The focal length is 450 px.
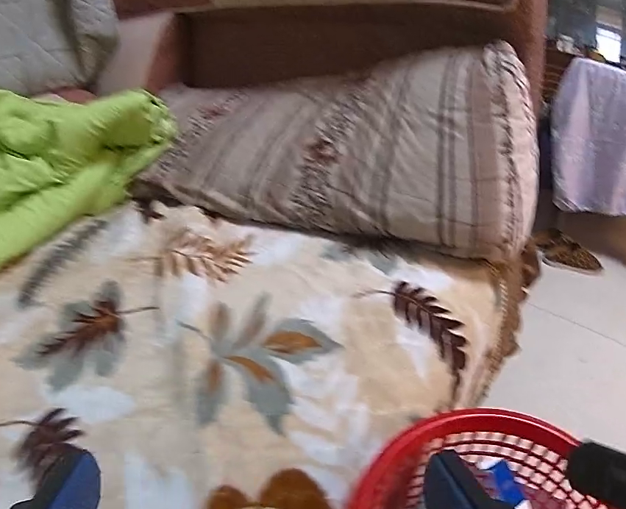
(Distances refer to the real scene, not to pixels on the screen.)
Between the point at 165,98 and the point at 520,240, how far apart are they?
2.414 ft

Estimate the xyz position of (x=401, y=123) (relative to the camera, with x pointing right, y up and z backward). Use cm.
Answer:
(11.9, 17.6, -58.2)

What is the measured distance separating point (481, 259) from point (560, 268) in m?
1.18

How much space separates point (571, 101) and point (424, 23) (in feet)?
3.78

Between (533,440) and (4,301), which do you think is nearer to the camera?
(533,440)

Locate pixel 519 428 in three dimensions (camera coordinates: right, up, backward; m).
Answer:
(0.163, -0.126, -0.305)

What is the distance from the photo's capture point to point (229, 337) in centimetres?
39.4

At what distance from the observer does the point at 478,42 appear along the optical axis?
1.982 feet

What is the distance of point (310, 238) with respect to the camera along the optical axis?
58.5 cm

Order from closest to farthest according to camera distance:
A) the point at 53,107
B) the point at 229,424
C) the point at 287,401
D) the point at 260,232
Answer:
the point at 229,424, the point at 287,401, the point at 260,232, the point at 53,107

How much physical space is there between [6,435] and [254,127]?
570mm

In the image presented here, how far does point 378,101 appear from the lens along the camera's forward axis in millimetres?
631

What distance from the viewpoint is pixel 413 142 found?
554mm

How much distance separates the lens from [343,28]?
2.410ft

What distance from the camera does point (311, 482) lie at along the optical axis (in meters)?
0.27

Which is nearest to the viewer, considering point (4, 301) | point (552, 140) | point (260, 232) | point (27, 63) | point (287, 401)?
point (287, 401)

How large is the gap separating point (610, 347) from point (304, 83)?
3.583ft

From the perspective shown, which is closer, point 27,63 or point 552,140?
point 27,63

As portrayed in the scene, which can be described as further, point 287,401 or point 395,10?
point 395,10

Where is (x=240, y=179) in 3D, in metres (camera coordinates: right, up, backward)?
(-0.102, 0.109, -0.640)

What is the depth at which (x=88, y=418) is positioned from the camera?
0.964 ft

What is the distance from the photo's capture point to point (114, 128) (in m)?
0.65

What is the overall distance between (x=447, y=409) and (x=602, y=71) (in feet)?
5.18
